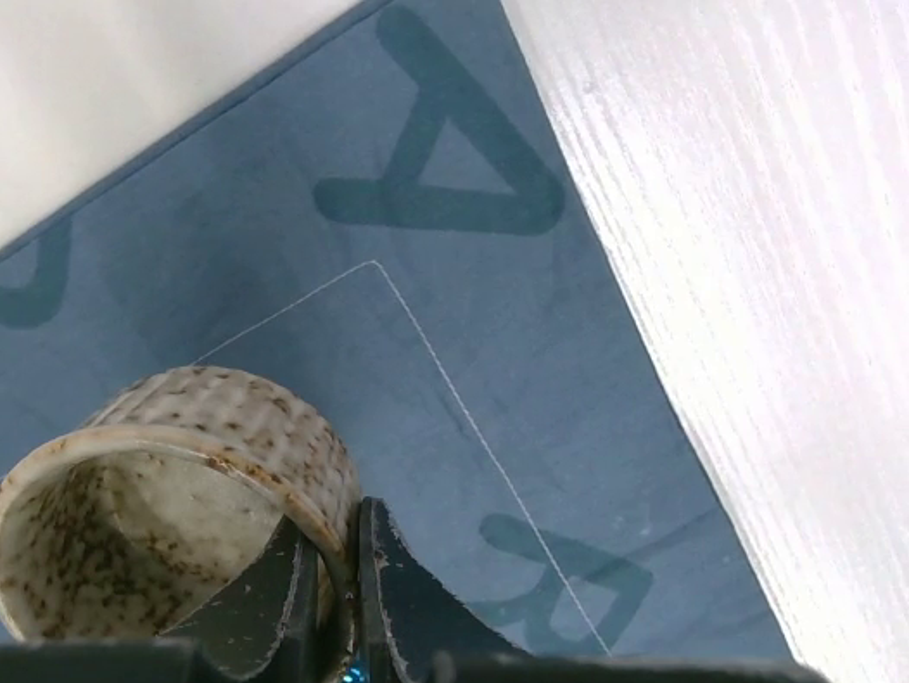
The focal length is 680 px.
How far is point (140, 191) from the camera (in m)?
0.171
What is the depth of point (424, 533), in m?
0.204
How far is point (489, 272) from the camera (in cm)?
17.5
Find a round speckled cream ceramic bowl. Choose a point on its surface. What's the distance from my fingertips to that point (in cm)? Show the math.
Where the fingertips would meet: at (342, 513), depth: about 14.9 cm
Round speckled cream ceramic bowl: at (123, 523), depth: about 16.2 cm
Forward = object depth - fingertip depth = 16.2 - 14.9 = 1.3 cm
Right of the fingertips: about -5.3 cm
Down from the fingertips: about 0.4 cm
Straight-line distance = sqrt(forward^2 + right^2 + down^2) = sqrt(1.3^2 + (-5.3)^2 + 0.4^2) = 5.5 cm
